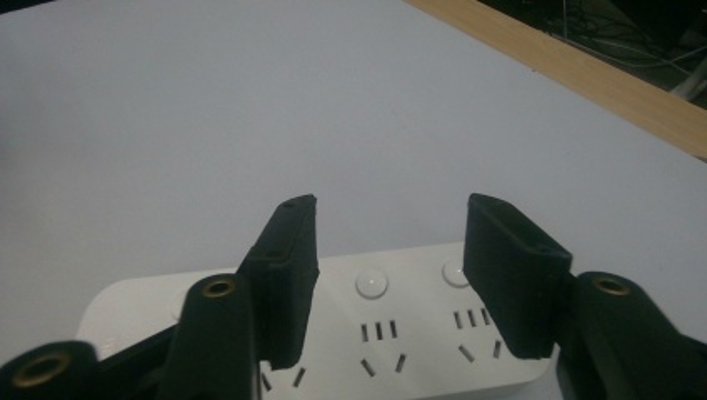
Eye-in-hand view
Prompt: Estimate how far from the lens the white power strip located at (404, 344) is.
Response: Its depth is about 15.2 cm.

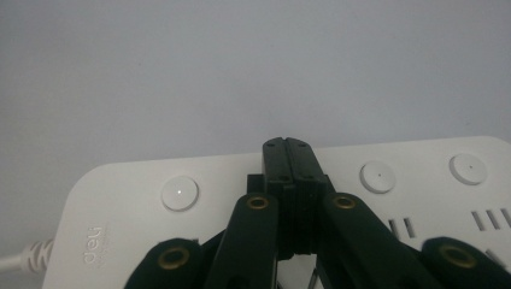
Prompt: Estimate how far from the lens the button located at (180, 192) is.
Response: Its depth is about 10.4 cm.

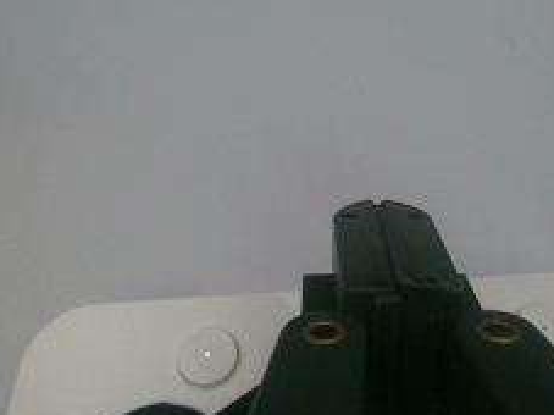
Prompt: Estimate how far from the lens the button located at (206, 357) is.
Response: Its depth is about 12.6 cm.

